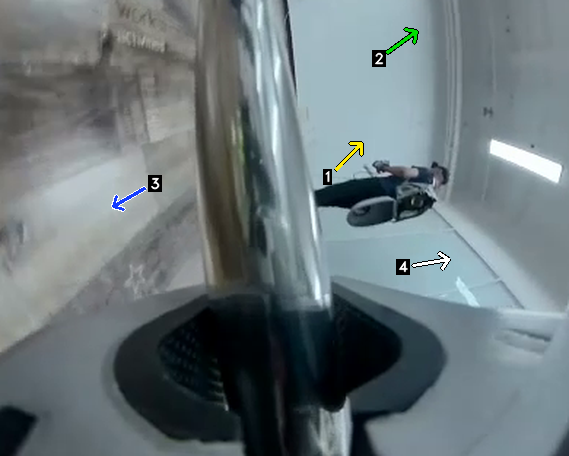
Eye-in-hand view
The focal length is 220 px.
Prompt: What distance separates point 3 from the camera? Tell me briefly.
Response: Around 0.20 m.

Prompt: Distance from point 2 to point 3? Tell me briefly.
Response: Straight line: 4.50 m.

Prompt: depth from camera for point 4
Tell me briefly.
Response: Approximately 2.49 m.

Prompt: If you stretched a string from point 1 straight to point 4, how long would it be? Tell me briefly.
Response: approx 2.29 m

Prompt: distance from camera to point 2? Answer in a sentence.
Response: It's roughly 2.43 m from the lens.

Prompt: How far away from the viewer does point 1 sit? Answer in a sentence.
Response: The depth is 3.58 m.

